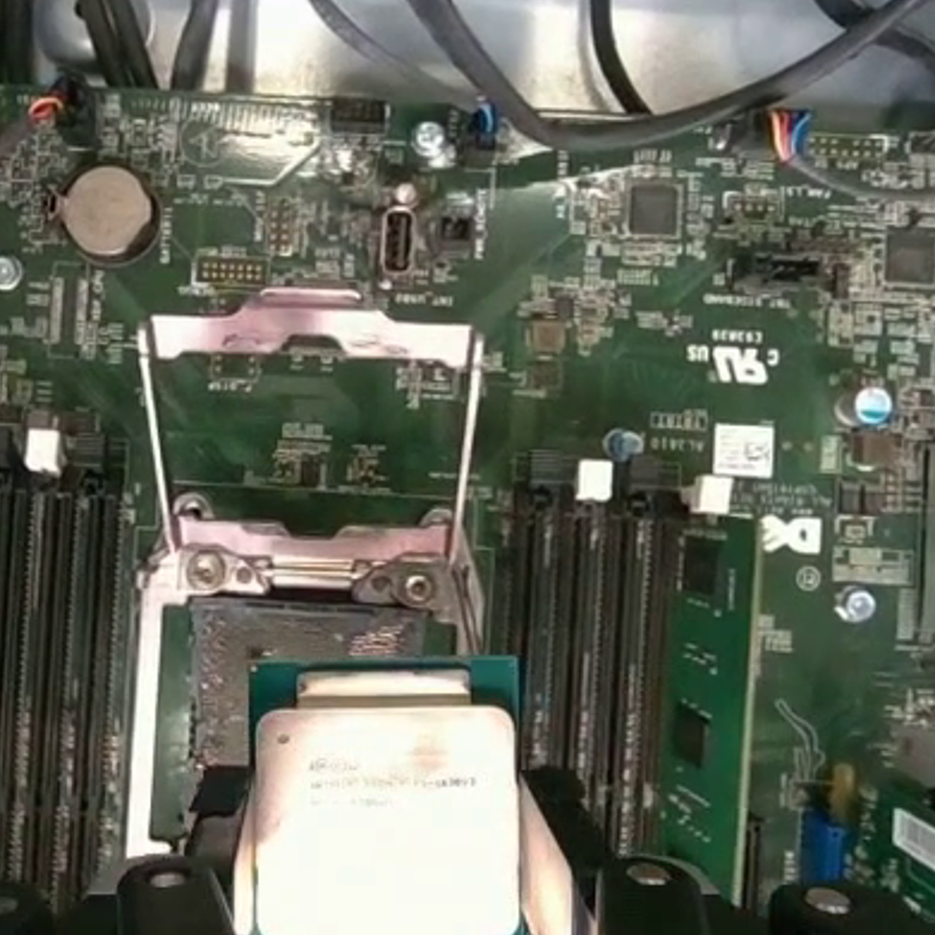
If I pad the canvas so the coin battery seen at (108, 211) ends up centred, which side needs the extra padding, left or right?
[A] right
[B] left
B
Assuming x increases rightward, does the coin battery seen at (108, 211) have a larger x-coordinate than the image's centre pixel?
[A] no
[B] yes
A
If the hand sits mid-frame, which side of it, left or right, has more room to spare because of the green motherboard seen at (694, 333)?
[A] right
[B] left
B
